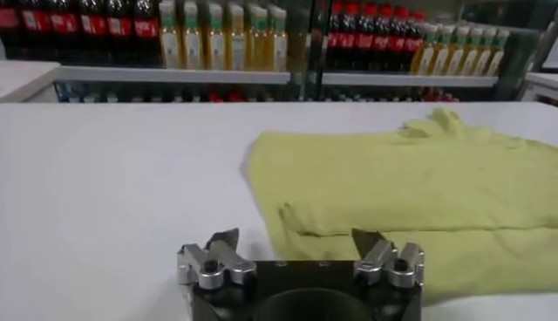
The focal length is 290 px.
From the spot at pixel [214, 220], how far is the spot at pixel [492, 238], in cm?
Approximately 26.3 cm.
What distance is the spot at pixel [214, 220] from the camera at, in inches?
Approximately 10.5 in.
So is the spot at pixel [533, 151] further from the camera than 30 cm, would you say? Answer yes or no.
Yes.
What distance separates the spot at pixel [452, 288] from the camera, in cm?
Approximately 21.9 cm.
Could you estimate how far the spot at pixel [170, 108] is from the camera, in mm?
Approximately 479 mm.
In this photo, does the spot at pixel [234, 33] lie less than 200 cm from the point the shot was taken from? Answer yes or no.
Yes.
